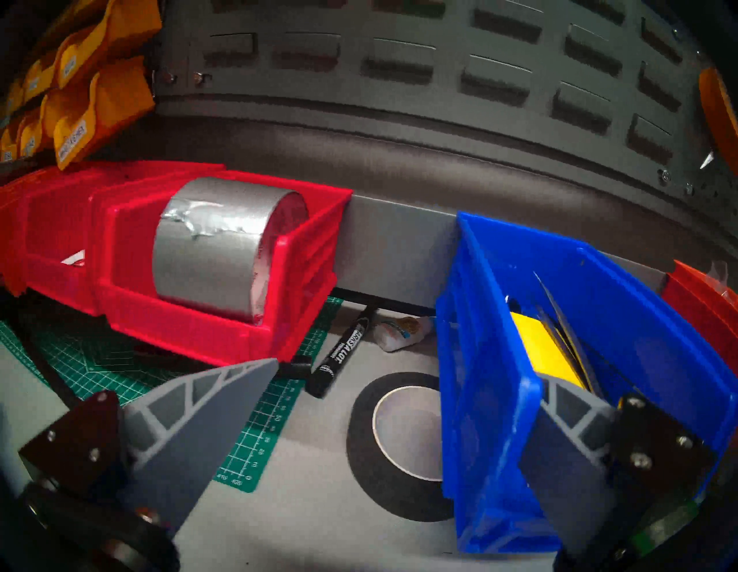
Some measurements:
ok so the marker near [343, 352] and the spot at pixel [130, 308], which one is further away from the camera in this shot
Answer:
the marker near [343, 352]
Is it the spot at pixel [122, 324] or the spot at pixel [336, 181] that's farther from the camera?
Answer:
the spot at pixel [336, 181]
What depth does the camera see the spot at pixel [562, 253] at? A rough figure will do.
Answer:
21 centimetres
